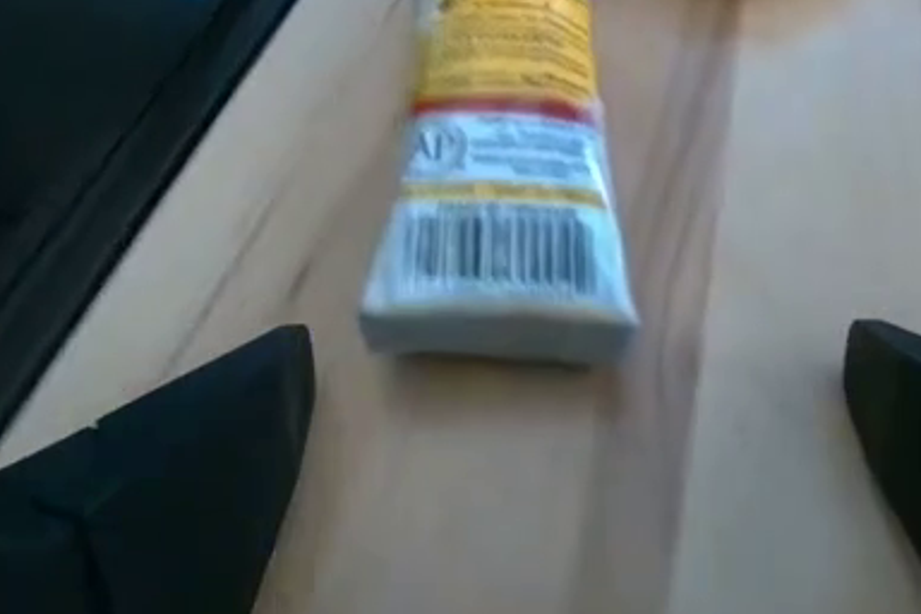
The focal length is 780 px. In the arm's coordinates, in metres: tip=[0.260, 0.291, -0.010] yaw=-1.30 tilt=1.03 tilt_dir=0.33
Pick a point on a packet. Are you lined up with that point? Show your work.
Packet: pixel (497, 279)
Spot straight below the gripper: (596, 349)
Offset right in the picture ~ -0.012 m
Offset up in the picture ~ 0.002 m
Picture right, in the arm's axes = (cos(yaw), sin(yaw)) = (cos(-1.30), sin(-1.30)) = (0.267, -0.964)
Picture up, in the arm's axes = (-sin(yaw), cos(yaw)) = (0.964, 0.267)
Move = offset right * picture right + offset up * picture up = -0.012 * (0.267, -0.964) + 0.002 * (0.964, 0.267) = (-0.001, 0.012) m
Target = tip + move = (0.260, 0.291) + (-0.001, 0.012) = (0.259, 0.303) m
Length of the move = sqrt((-0.001)**2 + 0.012**2) = 0.012 m
Lined up (within 0.02 m)? 0.012 < 0.02, so yes
